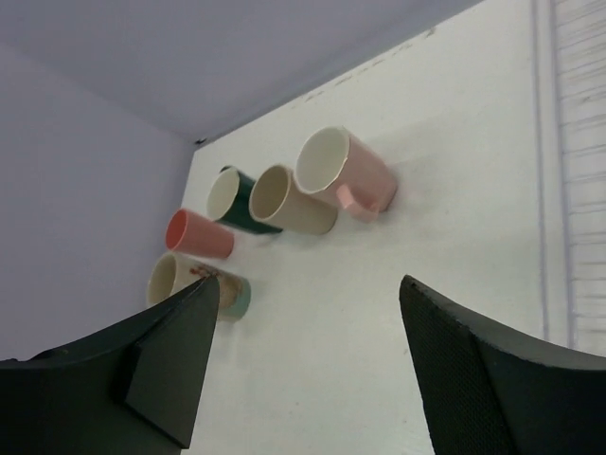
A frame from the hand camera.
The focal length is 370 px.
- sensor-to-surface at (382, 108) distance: 531 mm
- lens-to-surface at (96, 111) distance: 836 mm
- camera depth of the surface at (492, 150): 394 mm
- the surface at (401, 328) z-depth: 407 mm
